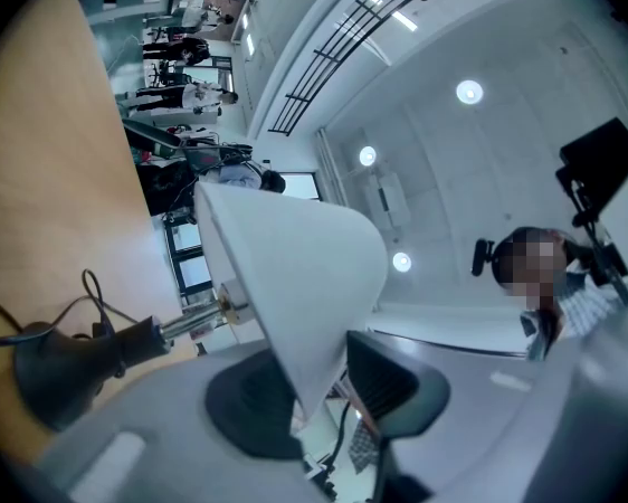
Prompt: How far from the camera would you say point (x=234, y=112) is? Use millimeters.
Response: roughly 3292 millimeters

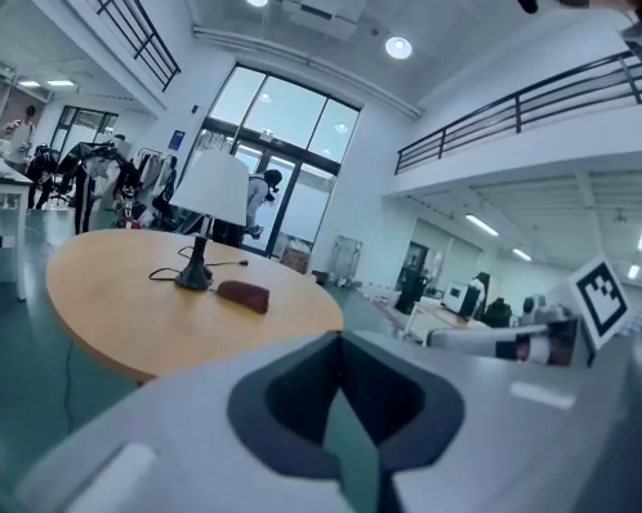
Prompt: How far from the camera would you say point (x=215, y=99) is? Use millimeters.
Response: roughly 3118 millimeters

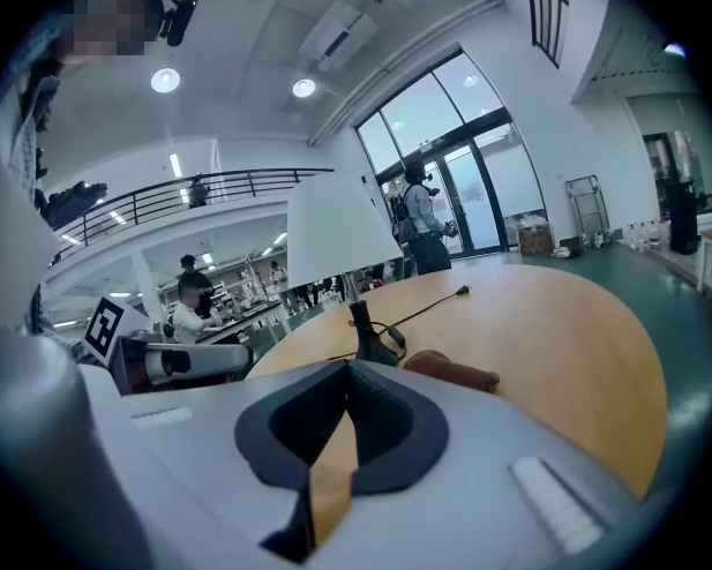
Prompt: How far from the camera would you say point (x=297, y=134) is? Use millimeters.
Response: roughly 3675 millimeters

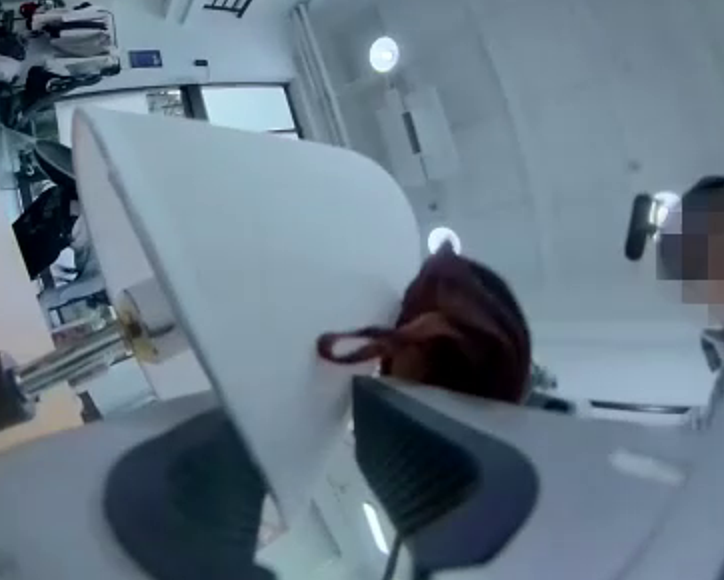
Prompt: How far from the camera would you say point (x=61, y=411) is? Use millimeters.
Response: roughly 352 millimeters

